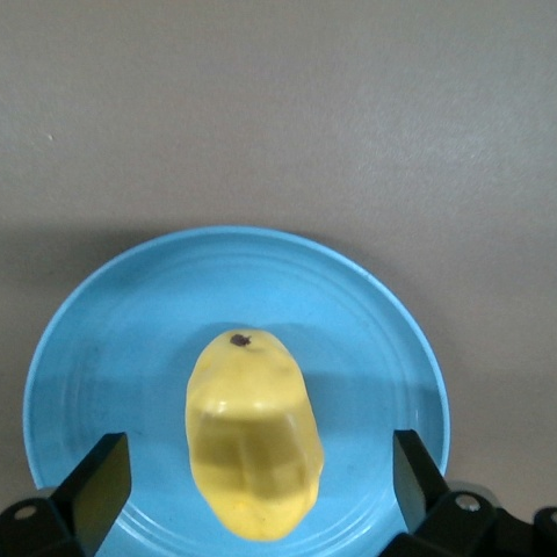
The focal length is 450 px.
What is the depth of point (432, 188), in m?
0.209
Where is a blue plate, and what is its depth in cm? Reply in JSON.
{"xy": [128, 338], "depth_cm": 21.5}
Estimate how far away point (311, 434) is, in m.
0.178
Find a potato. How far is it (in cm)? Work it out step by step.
Location: (253, 434)
Edge pixels: (189, 451), (314, 420)
Size in pixels = sqrt((314 - 189)^2 + (451 - 420)^2) = 129 px
True size ≈ 5.0 cm
Distance = focal length * true size / size in pixels = 450 * 5.0 / 129 = 17.4 cm
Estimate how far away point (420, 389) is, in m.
0.207
